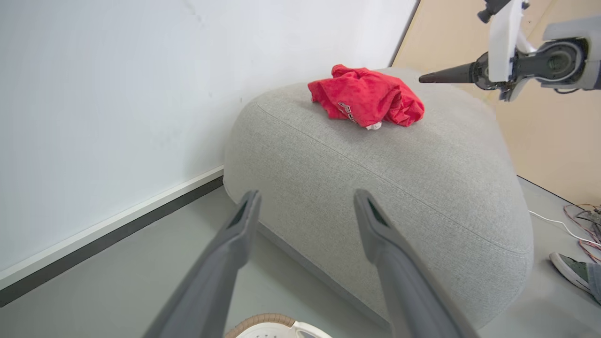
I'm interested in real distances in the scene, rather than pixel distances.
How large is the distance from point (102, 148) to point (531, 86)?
5.705 ft

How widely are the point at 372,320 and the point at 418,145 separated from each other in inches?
15.11

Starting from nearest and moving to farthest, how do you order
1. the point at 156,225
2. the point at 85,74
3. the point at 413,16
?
the point at 85,74 → the point at 156,225 → the point at 413,16

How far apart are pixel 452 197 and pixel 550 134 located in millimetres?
1436

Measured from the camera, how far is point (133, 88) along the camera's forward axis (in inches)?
14.52

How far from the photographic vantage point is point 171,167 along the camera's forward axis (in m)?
0.518

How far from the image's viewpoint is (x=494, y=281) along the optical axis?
29.0 centimetres

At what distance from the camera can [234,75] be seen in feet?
1.729

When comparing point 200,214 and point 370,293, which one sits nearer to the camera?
point 370,293

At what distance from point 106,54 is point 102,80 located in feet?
0.122

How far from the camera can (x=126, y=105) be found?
37.3 cm

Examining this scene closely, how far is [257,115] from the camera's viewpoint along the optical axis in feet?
1.399

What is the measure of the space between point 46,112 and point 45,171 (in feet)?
0.303

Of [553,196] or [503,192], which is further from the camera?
[553,196]

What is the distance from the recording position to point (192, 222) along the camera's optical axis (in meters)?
0.582

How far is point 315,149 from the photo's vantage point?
376mm

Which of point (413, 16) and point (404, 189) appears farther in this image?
point (413, 16)

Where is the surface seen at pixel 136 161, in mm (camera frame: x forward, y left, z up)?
(441, 322, 33)

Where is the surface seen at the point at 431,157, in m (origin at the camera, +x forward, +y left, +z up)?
(0.369, -0.212, 0.035)

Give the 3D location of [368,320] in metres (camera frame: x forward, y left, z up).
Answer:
(0.491, -0.146, -0.310)

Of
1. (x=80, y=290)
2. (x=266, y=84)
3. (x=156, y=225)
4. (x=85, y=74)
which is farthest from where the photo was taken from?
(x=266, y=84)

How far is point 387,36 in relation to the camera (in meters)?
1.179

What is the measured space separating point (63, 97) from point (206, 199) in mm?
396
